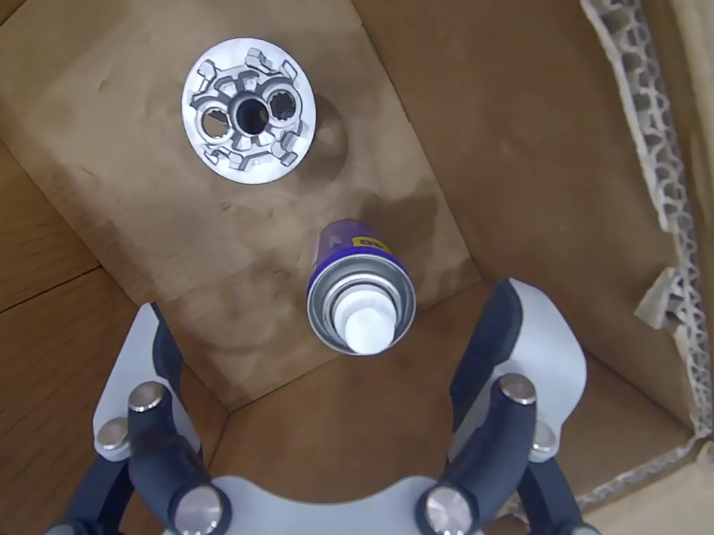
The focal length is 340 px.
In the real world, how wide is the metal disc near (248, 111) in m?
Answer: 0.06 meters.
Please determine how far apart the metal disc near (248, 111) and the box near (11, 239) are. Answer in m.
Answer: 0.15 meters.
